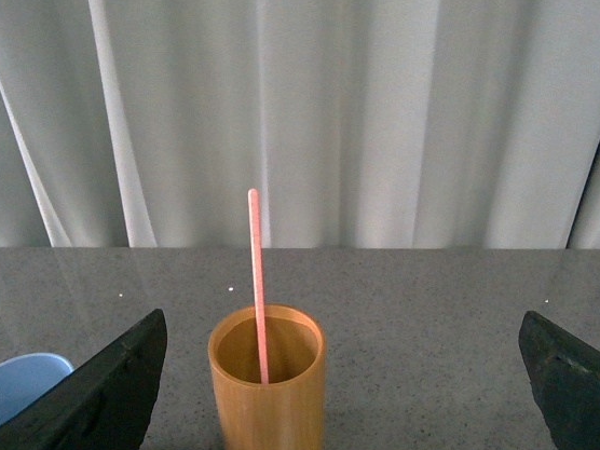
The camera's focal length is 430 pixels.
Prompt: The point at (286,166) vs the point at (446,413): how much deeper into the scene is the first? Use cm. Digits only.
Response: 17.9

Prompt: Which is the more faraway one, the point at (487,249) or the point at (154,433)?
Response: point at (487,249)

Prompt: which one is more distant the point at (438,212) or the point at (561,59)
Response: point at (438,212)

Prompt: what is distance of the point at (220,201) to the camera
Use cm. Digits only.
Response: 64.1

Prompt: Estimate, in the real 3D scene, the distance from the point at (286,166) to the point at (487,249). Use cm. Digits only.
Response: 31.9

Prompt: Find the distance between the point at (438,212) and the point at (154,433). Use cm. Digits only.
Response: 44.8

